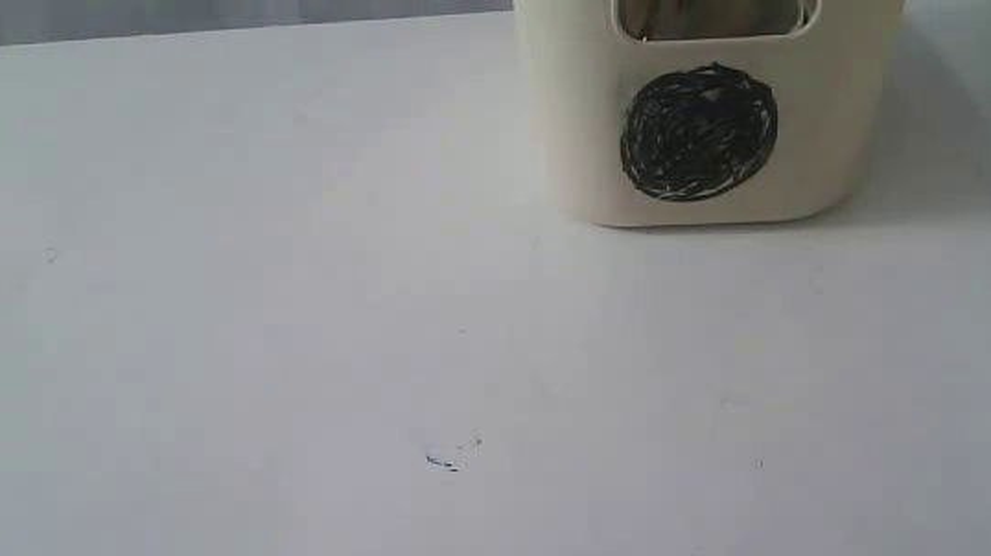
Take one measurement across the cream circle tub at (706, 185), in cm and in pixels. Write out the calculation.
True span ≈ 13.9 cm
Edge pixels: (531, 113), (874, 113)
Span in pixels = 874 - 531 = 343 px
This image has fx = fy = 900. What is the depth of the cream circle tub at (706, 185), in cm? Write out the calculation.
Depth = focal length · true span / span in pixels = 900 · 13.9 / 343 = 36.5 cm
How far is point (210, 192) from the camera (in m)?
0.453
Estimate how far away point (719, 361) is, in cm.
33.8
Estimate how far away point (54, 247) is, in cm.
42.1
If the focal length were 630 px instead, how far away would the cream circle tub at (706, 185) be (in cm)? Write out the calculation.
Depth = focal length · true span / span in pixels = 630 · 13.9 / 343 = 25.5 cm
